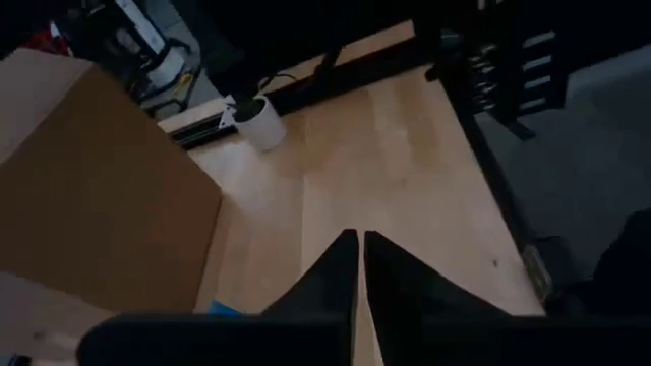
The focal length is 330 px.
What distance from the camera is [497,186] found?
1.287 feet

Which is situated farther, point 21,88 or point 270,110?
point 270,110

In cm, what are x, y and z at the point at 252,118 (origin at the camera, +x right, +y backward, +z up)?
(-13.2, -57.5, 11.8)

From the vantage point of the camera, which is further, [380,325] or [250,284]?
[250,284]

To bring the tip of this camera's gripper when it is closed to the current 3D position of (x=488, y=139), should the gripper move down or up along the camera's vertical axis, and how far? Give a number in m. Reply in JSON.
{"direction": "up", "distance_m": 0.081}

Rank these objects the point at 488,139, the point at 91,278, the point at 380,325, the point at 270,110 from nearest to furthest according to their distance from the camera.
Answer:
the point at 380,325 → the point at 91,278 → the point at 488,139 → the point at 270,110

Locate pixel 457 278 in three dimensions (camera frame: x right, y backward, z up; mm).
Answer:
(136, -346, -97)

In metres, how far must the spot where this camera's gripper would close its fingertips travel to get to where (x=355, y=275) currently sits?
0.037

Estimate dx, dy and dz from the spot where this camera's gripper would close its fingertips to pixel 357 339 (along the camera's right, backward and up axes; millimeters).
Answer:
(21, -237, -143)

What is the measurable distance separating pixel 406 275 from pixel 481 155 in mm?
407

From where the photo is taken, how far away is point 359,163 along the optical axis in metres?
0.510

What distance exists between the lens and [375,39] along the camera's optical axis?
0.685m

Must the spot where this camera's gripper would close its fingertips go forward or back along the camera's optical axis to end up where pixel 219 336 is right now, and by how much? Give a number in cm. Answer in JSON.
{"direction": "back", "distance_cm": 7.5}

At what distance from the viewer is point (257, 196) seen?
1.820 ft

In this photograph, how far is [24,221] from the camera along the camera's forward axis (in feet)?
1.039

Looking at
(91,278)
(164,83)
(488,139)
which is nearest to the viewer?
(91,278)

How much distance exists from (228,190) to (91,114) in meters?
0.241

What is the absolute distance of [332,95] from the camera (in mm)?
647

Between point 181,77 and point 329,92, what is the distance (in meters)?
2.856

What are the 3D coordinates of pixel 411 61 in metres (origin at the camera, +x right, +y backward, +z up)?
(0.152, -0.599, 0.227)

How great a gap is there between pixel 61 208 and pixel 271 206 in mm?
264

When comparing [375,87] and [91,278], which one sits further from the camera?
[375,87]

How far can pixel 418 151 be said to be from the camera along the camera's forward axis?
47.6cm

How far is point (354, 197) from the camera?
0.471 meters

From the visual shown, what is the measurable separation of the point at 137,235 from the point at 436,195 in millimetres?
392

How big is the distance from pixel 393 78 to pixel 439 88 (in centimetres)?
10.0

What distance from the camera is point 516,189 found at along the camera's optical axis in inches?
15.29
